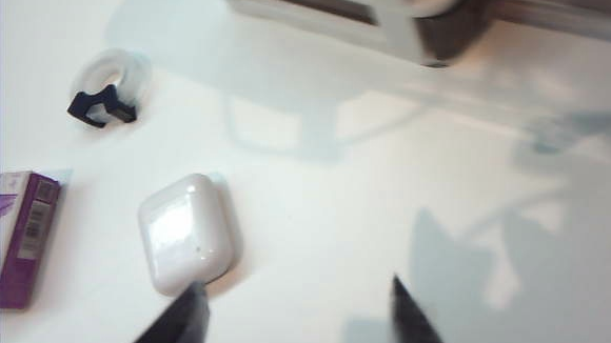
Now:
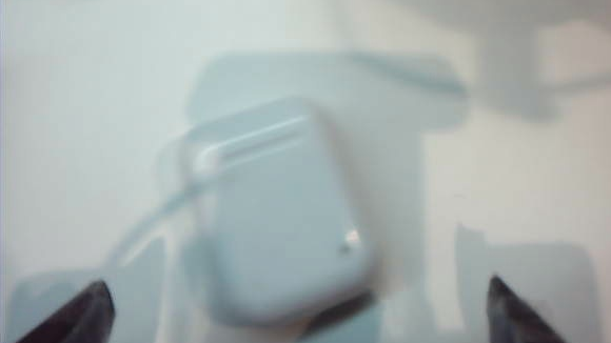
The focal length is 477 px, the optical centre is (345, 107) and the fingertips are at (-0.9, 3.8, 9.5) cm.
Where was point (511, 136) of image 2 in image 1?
[316, 174]
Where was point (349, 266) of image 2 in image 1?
[200, 257]
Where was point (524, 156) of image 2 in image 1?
[322, 185]
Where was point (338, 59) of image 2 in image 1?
[230, 146]
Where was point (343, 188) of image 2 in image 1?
[207, 218]
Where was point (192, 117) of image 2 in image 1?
[148, 192]
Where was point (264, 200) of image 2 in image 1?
[171, 230]
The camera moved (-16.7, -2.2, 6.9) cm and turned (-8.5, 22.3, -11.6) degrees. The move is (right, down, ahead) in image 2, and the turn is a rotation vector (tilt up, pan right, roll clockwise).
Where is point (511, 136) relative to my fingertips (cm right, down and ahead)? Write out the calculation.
In image 1: (316, 174)
Lens distortion: small
Corrected for the turn = (316, 174) rotated by (8.5, -22.3, 11.6) degrees = (110, 78)
Parallax in x = 110 - 511 = -401 px
Pixels from centre = 110 - 345 = -235 px
Depth = (focal length · move right - pixels from centre · move ahead) / parallax = (477 · (-16.7) - (-235) · 6.9) / (-401) = (-7965.9 - (-1621.5)) / (-401) = -6344.4 / (-401) = 15.8 cm
Right of the camera = (x - centre x) · depth / focal length = (511 - 345) · 15.8 / 477 = 5.5 cm
Down from the camera = (y - centre y) · depth / focal length = (136 - 107) · 15.8 / 477 = 1.0 cm
From the fingertips = (right, down, depth) - fingertips = (5.5, 1.0, 15.8) - (-0.9, 3.8, 9.5) = (6.4, -2.8, 6.3) cm
Between the fingers? no
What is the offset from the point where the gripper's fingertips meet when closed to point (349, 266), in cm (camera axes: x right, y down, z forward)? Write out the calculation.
In image 1: (200, 257)
Lens distortion: small
Corrected for the turn = (200, 257) rotated by (8.5, -22.3, 11.6) degrees = (-61, 149)
Parallax in x = -61 - 349 = -410 px
Pixels from centre = -61 - 345 = -406 px
Depth = (focal length · move right - pixels from centre · move ahead) / parallax = (477 · (-16.7) - (-406) · 6.9) / (-410) = (-7965.9 - (-2801.4)) / (-410) = -5164.5 / (-410) = 12.6 cm
Right of the camera = (x - centre x) · depth / focal length = (349 - 345) · 12.6 / 477 = 0.1 cm
Down from the camera = (y - centre y) · depth / focal length = (266 - 107) · 12.6 / 477 = 4.2 cm
From the fingertips = (right, down, depth) - fingertips = (0.1, 4.2, 12.6) - (-0.9, 3.8, 9.5) = (1.0, 0.4, 3.1) cm
Between the fingers? no
